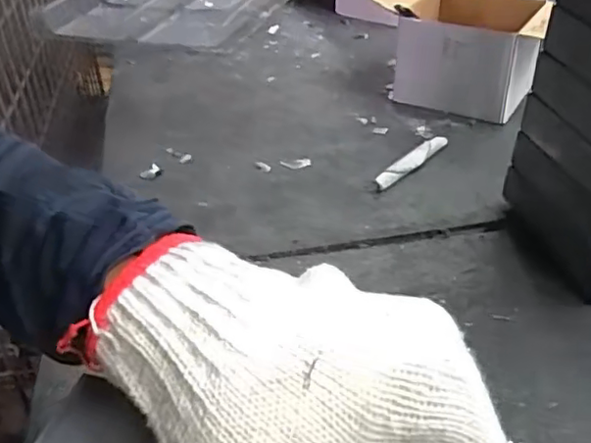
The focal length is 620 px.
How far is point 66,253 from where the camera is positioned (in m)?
0.214

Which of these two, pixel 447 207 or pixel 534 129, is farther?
pixel 447 207

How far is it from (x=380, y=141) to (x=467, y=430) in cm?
48.7

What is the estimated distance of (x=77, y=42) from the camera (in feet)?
3.093

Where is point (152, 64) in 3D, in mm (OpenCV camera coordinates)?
(-192, -212, 828)

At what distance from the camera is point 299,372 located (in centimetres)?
17.5

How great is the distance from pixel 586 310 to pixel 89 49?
0.803 meters

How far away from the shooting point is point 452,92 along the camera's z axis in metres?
0.711

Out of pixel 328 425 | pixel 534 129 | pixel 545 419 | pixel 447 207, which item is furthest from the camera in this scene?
pixel 447 207

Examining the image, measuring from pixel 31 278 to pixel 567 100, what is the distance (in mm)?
376

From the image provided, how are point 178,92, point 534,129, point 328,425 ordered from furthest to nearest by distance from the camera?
1. point 178,92
2. point 534,129
3. point 328,425

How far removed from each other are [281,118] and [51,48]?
1.658 ft

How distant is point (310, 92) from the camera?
749 millimetres

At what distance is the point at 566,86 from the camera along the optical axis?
0.437 meters

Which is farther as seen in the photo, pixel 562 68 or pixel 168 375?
pixel 562 68

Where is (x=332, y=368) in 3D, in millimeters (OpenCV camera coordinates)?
(11, 42, 175)

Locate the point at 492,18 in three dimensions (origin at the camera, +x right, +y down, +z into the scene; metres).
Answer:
(0.230, -0.237, 0.718)

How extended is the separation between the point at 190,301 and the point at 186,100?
59.8 centimetres

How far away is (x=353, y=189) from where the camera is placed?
571 millimetres

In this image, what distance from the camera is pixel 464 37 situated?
0.632 m

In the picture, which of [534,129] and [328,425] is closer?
[328,425]

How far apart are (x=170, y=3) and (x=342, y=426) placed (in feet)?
3.089

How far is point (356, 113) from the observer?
692 mm
